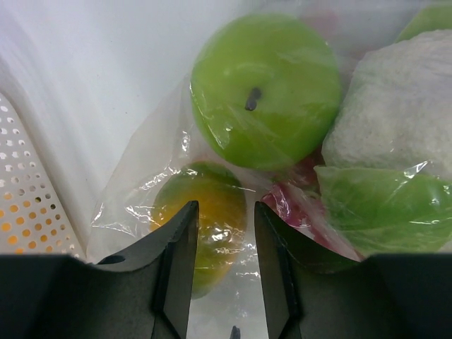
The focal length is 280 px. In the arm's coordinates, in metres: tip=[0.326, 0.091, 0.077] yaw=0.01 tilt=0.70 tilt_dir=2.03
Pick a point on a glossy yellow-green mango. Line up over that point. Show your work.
Glossy yellow-green mango: at (207, 183)
Where the gripper would land: (247, 186)
Offset right in the image: about -0.023 m
Offset up in the image: about 0.004 m
Image right, in the arm's axes = (cos(yaw), sin(yaw)) = (cos(0.01), sin(0.01)) = (1.000, 0.010)
Image up, in the arm's axes = (-sin(yaw), cos(yaw)) = (-0.010, 1.000)
Move = offset right * image right + offset up * image up = -0.023 * (1.000, 0.010) + 0.004 * (-0.010, 1.000) = (-0.023, 0.004) m
Target = tip + move = (0.326, 0.091) + (-0.023, 0.004) = (0.303, 0.095) m
Distance to move = sqrt((-0.023)^2 + 0.004^2) = 0.023 m
Lined up already (within 0.02 m)? 0.023 >= 0.02, so no
